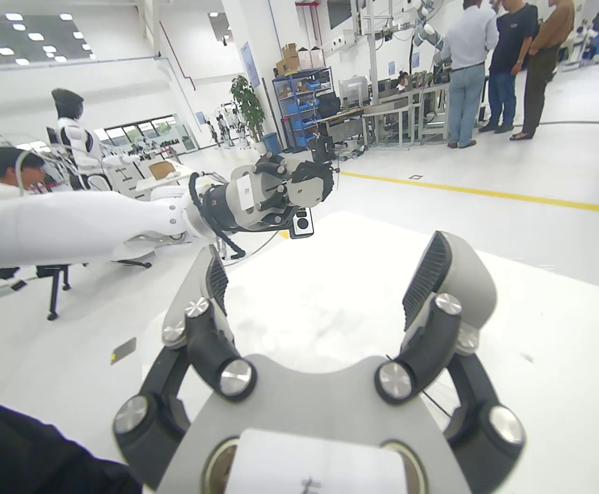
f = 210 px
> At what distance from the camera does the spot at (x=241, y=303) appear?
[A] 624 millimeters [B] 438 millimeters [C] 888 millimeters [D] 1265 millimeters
B
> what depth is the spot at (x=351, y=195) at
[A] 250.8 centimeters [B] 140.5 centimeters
A
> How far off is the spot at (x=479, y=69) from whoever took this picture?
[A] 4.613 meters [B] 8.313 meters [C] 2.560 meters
C
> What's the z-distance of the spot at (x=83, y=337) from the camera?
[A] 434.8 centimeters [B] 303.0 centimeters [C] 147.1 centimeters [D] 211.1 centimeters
C
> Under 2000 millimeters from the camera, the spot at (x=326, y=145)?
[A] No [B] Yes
A
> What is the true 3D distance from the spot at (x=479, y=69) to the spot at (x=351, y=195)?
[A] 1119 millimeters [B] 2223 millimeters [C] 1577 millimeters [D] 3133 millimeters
B
